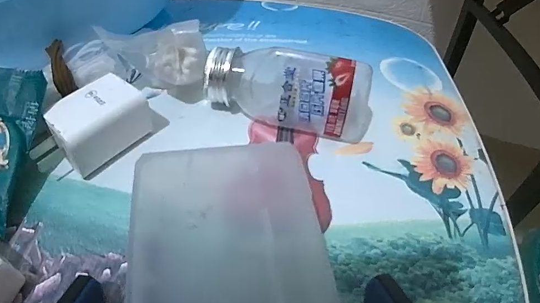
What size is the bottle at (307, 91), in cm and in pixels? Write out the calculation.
Physical size ≈ 8.3 cm
Endpoints: (204, 70), (368, 105)
Size in pixels = sqrt((368 - 204)^2 + (105 - 70)^2) = 168 px
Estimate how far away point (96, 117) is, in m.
0.143
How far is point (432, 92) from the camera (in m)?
0.202
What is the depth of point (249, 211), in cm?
14.1
